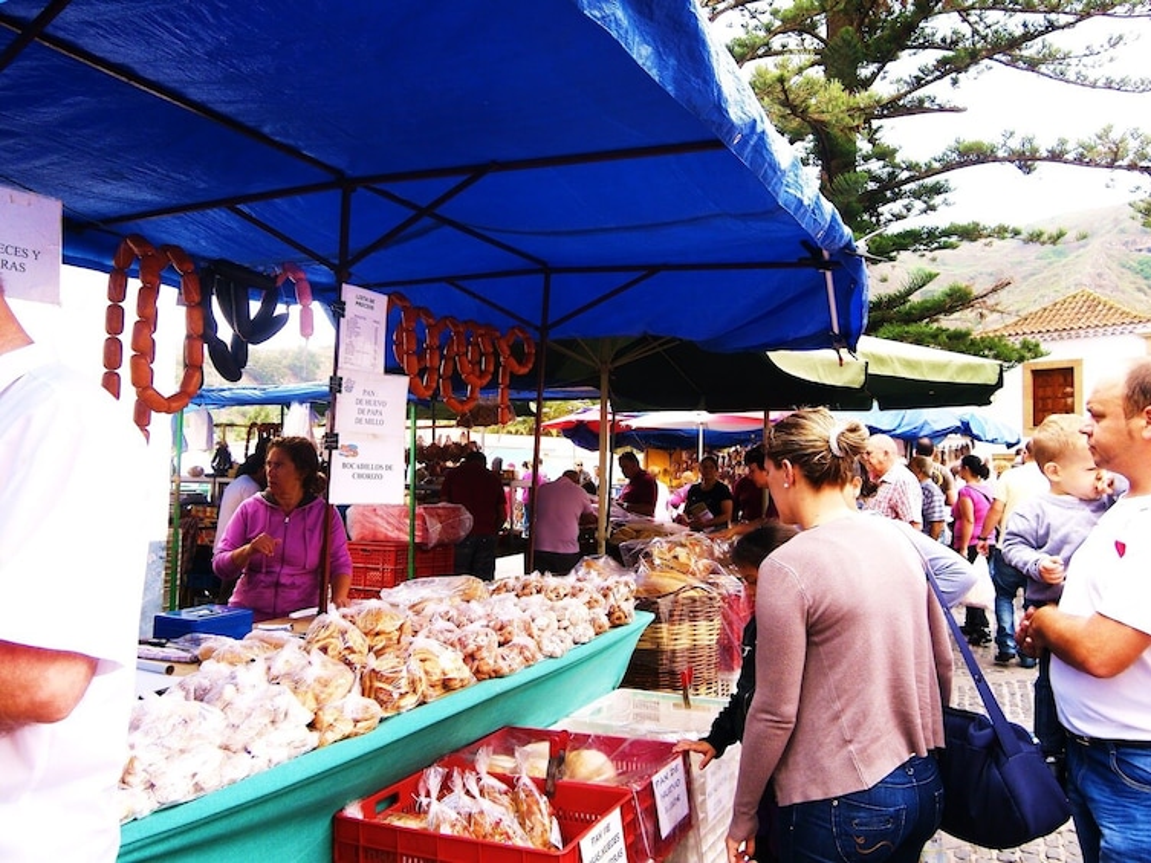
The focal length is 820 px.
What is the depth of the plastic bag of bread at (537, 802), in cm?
229.5
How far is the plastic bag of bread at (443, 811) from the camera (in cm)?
217.8
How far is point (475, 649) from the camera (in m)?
2.70
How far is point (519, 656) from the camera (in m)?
2.89
